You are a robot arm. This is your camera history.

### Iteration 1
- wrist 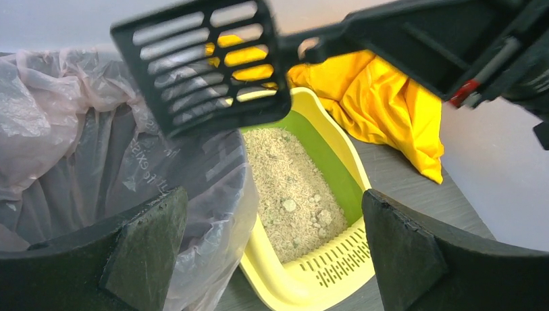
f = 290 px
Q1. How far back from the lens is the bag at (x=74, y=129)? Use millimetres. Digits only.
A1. 251


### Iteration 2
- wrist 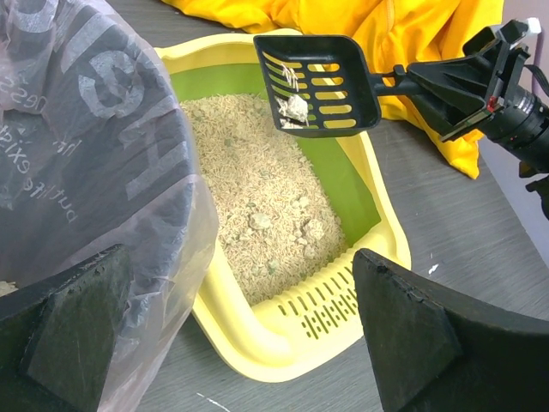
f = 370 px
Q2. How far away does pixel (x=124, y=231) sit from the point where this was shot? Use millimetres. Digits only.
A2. 175

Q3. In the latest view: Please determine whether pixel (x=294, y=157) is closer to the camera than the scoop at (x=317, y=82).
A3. no


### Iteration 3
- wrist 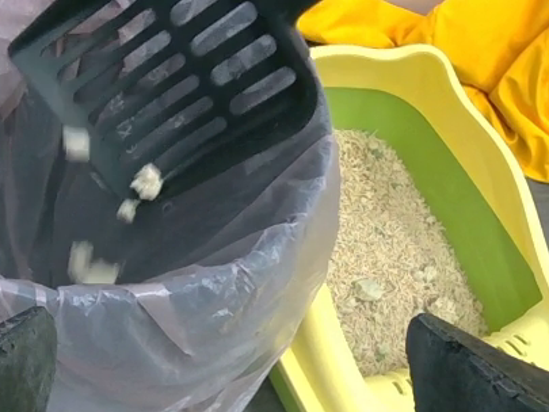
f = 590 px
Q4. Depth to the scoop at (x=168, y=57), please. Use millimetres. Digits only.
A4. 249

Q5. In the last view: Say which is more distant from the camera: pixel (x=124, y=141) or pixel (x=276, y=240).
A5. pixel (x=124, y=141)

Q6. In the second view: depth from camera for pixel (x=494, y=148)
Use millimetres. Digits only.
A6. 756

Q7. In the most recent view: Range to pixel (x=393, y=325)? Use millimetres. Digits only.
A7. 531

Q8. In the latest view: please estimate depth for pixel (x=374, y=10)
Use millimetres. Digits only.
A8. 804

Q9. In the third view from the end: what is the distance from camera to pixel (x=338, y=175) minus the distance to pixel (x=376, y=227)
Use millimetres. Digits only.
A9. 445

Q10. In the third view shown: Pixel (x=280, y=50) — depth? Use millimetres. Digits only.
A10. 235

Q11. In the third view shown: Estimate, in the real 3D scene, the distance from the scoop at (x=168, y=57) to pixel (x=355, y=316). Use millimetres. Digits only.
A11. 341

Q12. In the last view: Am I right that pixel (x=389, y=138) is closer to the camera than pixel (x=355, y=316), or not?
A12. no

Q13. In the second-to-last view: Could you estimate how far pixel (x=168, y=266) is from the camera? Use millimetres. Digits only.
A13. 151

